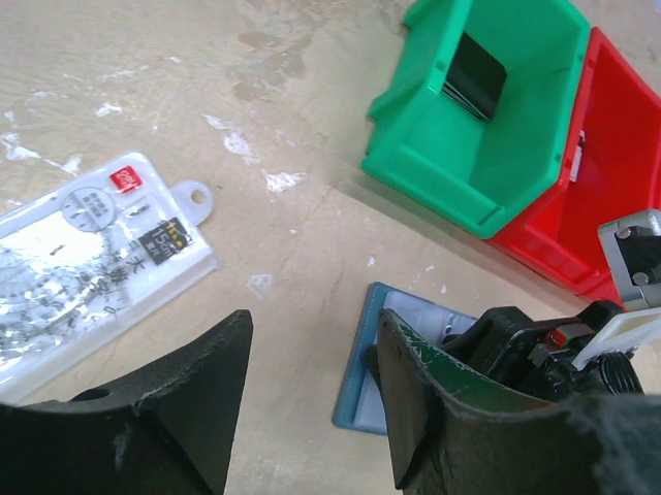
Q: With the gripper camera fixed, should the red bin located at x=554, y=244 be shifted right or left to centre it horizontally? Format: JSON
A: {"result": "left"}
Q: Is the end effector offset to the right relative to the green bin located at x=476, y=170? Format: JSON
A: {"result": false}
